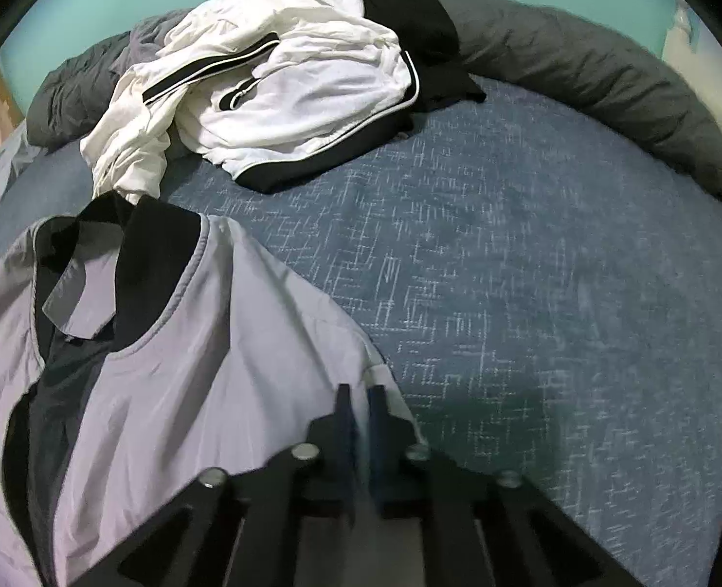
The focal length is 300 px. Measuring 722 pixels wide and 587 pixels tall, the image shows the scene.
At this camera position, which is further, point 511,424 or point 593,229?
point 593,229

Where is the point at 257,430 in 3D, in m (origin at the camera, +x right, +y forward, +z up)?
(-0.040, 0.100, -0.051)

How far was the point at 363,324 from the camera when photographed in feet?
0.493

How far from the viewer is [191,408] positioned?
0.111 metres

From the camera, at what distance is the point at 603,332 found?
141 mm

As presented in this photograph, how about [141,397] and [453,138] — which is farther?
[453,138]

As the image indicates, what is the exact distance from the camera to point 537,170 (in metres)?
0.227

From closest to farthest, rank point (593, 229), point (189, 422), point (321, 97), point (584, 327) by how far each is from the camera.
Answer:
point (189, 422) < point (584, 327) < point (593, 229) < point (321, 97)

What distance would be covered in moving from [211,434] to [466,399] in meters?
0.116

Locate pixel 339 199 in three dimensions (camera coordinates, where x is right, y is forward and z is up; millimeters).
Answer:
(-15, 201, 66)

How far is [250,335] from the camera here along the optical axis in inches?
4.82

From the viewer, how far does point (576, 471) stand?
0.330ft

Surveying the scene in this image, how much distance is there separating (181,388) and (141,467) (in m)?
0.047

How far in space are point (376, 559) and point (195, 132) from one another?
35.3cm

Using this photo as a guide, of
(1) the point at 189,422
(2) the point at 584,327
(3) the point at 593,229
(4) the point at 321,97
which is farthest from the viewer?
(4) the point at 321,97

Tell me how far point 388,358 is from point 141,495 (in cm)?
14.0

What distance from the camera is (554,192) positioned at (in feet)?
0.692

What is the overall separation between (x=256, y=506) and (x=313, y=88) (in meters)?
0.290

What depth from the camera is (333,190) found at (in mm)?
208

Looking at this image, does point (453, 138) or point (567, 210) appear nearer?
point (567, 210)

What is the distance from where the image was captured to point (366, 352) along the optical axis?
0.127 meters

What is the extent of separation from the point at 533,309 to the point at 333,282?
11.7 centimetres

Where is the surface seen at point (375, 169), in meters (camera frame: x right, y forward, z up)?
(0.011, 0.221, 0.098)
